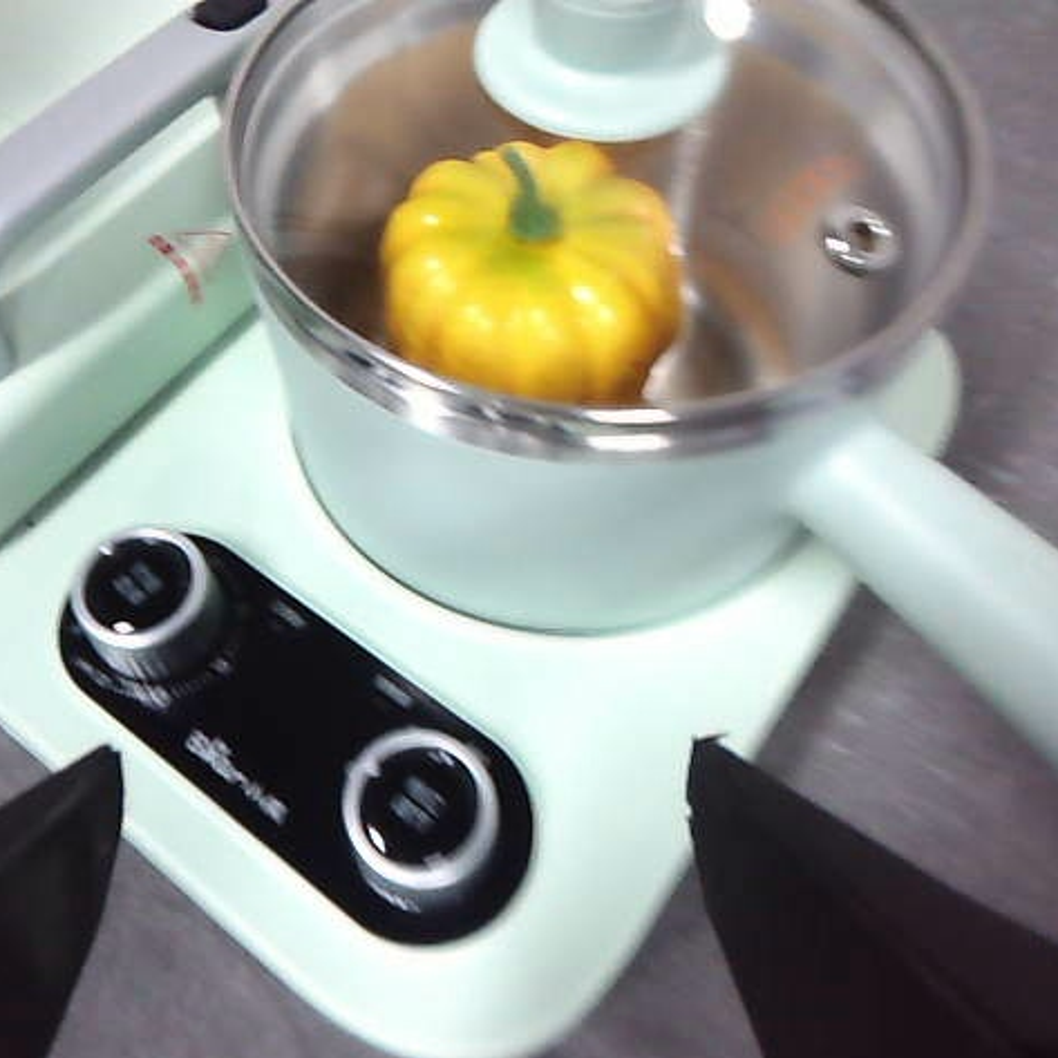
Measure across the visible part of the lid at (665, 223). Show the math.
True size ≈ 15.0 cm
Endpoints: (244, 223), (980, 223)
Size in the image = 980 - 244 = 736 px
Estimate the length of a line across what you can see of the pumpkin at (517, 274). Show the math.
True size ≈ 7.5 cm
Endpoints: (383, 274), (678, 274)
Size in the image = 678 - 383 = 295 px
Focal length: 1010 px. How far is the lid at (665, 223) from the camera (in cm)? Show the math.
Distance from the camera = focal length * true size / size in the image = 1010 * 15.0 / 736 = 20.6 cm
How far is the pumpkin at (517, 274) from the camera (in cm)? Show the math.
Distance from the camera = focal length * true size / size in the image = 1010 * 7.5 / 295 = 25.7 cm
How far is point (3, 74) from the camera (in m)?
0.324
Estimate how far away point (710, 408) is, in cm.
17.9
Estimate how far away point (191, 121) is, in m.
0.291
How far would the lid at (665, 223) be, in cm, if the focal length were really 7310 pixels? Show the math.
Distance from the camera = focal length * true size / size in the image = 7310 * 15.0 / 736 = 149.0 cm
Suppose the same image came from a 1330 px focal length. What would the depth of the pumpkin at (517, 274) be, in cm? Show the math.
Distance from the camera = focal length * true size / size in the image = 1330 * 7.5 / 295 = 33.8 cm
